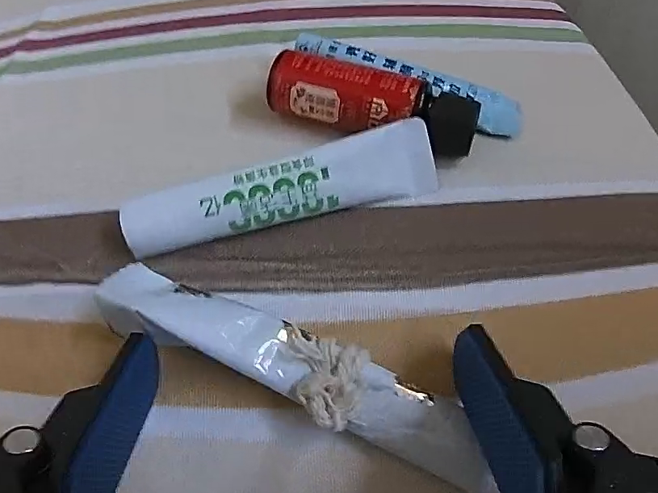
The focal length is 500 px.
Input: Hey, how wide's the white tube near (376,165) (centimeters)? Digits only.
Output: 1.8
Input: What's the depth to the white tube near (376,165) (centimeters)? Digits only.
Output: 14.8
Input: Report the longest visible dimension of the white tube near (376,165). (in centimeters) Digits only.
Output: 9.6
